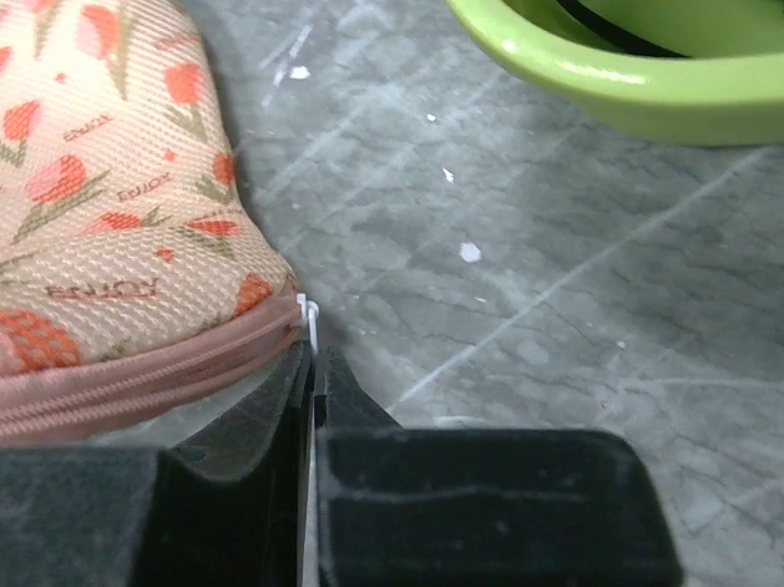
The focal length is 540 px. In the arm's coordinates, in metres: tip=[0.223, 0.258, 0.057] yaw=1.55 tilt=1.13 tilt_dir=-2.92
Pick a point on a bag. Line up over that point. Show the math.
Bag: pixel (51, 287)
Going straight down, the gripper lands at: (386, 367)
Offset right in the image ~ -0.068 m
Offset up in the image ~ 0.020 m
Image right, in the arm's axes = (cos(yaw), sin(yaw)) = (cos(1.55), sin(1.55)) = (0.021, 1.000)
Image up, in the arm's axes = (-sin(yaw), cos(yaw)) = (-1.000, 0.021)
Move = offset right * image right + offset up * image up = -0.068 * (0.021, 1.000) + 0.020 * (-1.000, 0.021) = (-0.021, -0.068) m
Goal = tip + move = (0.223, 0.258) + (-0.021, -0.068) = (0.202, 0.190) m
Length of the move = sqrt((-0.021)**2 + (-0.068)**2) = 0.071 m
Lined up before the move (within 0.02 m)? 0.071 >= 0.02, so no
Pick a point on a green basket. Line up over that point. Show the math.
Green basket: pixel (759, 87)
Going straight down, the gripper lands at: (386, 367)
Offset right in the image ~ 0.098 m
Offset up in the image ~ 0.040 m
Image right, in the arm's axes = (cos(yaw), sin(yaw)) = (cos(1.55), sin(1.55)) = (0.021, 1.000)
Image up, in the arm's axes = (-sin(yaw), cos(yaw)) = (-1.000, 0.021)
Move = offset right * image right + offset up * image up = 0.098 * (0.021, 1.000) + 0.040 * (-1.000, 0.021) = (-0.038, 0.099) m
Goal = tip + move = (0.223, 0.258) + (-0.038, 0.099) = (0.185, 0.357) m
Length of the move = sqrt((-0.038)**2 + 0.099**2) = 0.106 m
Lined up before the move (within 0.02 m)? 0.106 >= 0.02, so no
